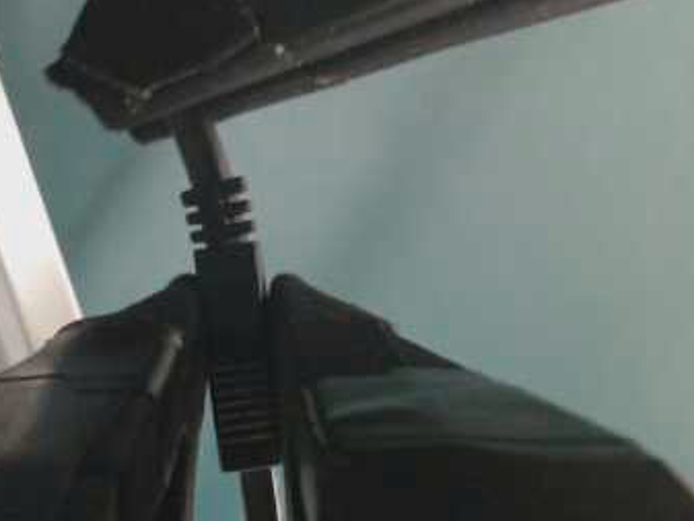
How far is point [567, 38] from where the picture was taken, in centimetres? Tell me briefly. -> Its depth is about 34.2 centimeters.
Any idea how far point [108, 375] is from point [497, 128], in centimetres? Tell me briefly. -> About 22.5 centimeters apart.
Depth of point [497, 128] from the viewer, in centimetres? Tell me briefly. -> Somewhere near 31.8 centimeters.
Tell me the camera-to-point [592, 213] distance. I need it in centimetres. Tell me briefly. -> 34.2 centimeters, roughly.
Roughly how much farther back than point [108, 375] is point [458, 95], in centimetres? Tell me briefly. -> Something like 20.5 centimeters.
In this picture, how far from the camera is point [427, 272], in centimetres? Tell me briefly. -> Approximately 29.5 centimeters.
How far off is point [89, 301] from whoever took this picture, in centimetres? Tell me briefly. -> I'd say 23.2 centimeters.
